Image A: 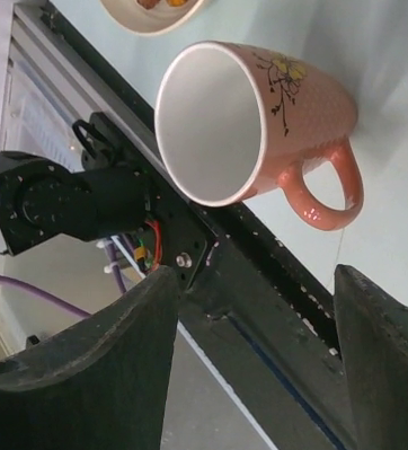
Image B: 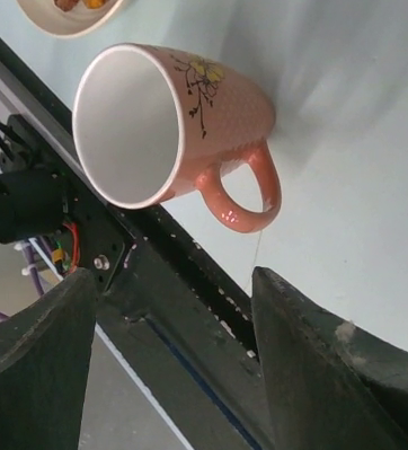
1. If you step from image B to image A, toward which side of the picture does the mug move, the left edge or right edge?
Right edge
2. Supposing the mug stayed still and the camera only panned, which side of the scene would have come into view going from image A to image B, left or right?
Right
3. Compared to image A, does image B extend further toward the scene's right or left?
Right
